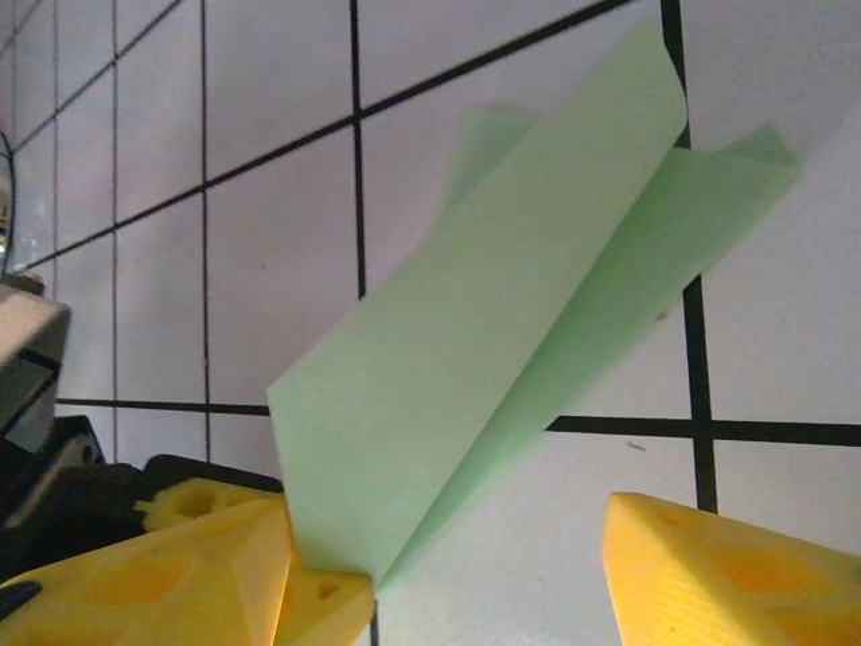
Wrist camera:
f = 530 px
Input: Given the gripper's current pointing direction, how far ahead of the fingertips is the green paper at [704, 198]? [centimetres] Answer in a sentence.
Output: It's 4.5 cm.
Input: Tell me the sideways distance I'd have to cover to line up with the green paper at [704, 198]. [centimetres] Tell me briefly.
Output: 5.6 cm to the right or so.
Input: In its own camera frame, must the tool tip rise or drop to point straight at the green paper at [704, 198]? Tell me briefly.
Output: In the picture, up.
